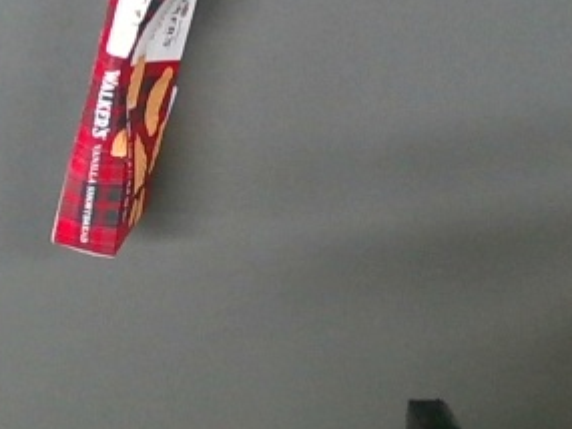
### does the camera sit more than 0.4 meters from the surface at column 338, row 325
yes

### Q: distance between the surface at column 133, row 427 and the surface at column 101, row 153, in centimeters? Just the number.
26.4

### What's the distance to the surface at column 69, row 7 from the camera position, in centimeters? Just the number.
53.4

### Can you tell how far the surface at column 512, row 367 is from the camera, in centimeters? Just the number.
61.6

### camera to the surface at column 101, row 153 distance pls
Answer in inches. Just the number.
18.7

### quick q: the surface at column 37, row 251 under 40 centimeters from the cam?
no

